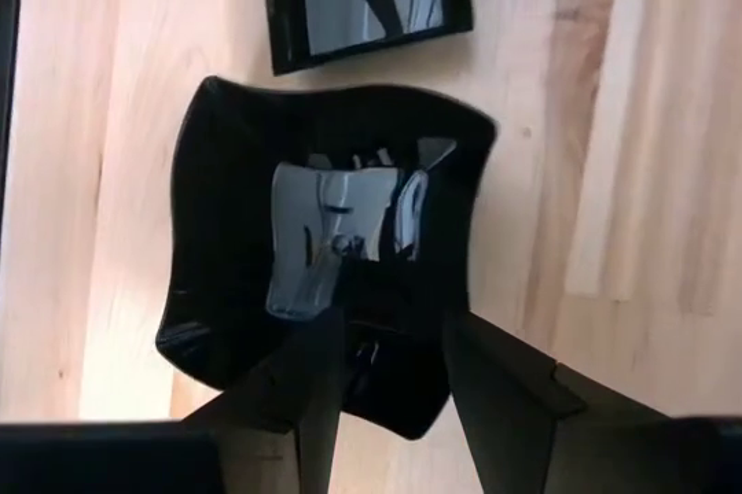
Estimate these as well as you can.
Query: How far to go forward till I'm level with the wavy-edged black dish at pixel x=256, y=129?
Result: about 0.040 m
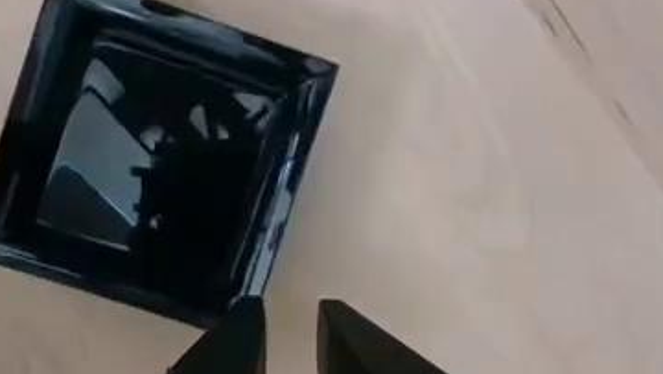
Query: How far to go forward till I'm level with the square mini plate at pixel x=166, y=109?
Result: about 0.030 m
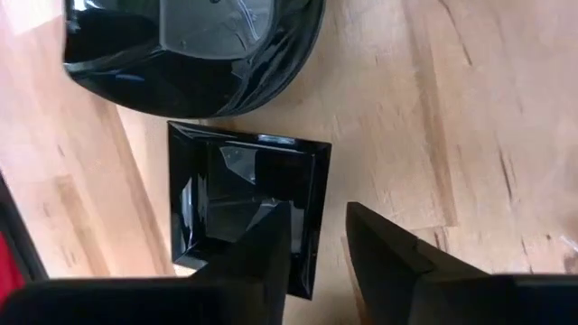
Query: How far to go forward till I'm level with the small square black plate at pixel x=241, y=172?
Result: about 0.015 m
